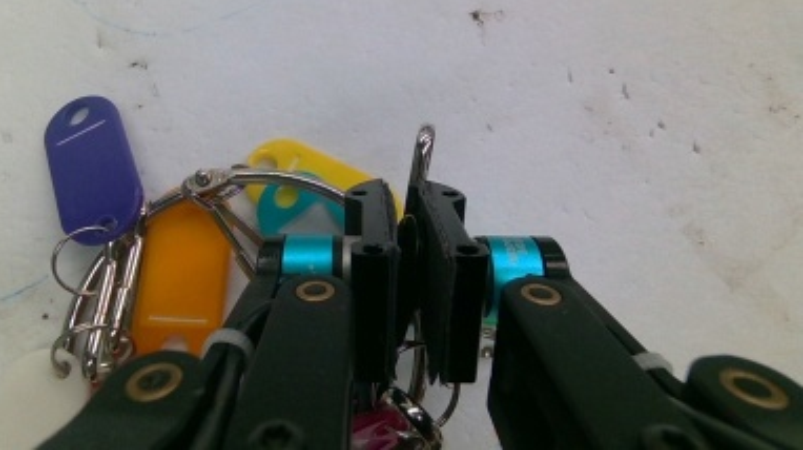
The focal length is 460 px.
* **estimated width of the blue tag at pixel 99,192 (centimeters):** 2.1
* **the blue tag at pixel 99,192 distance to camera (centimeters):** 11.8
